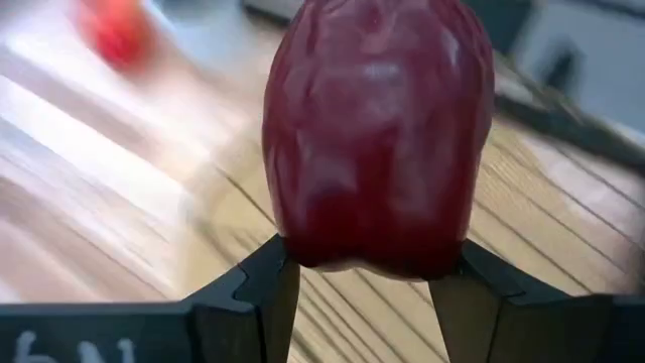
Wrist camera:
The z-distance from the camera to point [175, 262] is 32.1 centimetres.
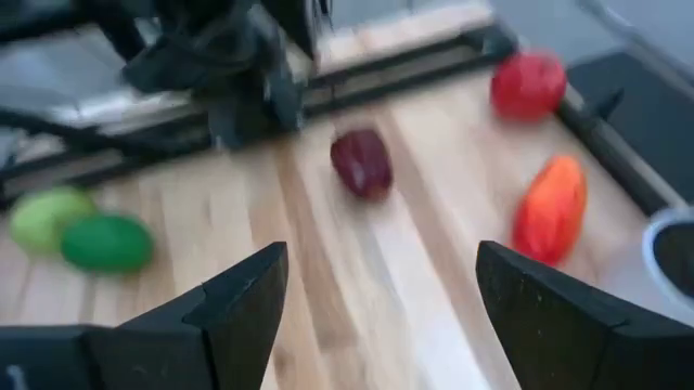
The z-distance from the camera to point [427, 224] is 38.7 centimetres.
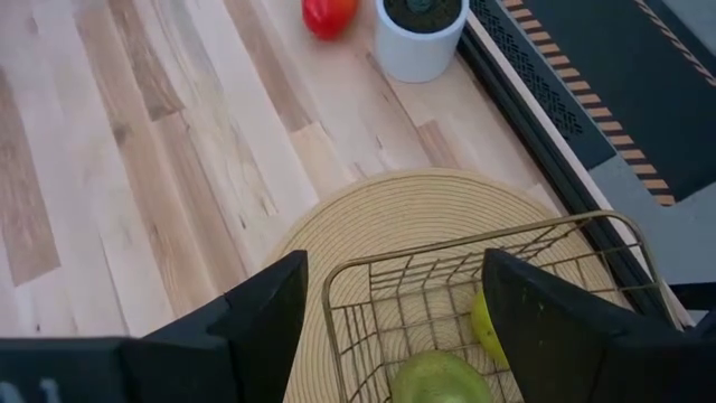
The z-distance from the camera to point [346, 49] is 43.8 centimetres.
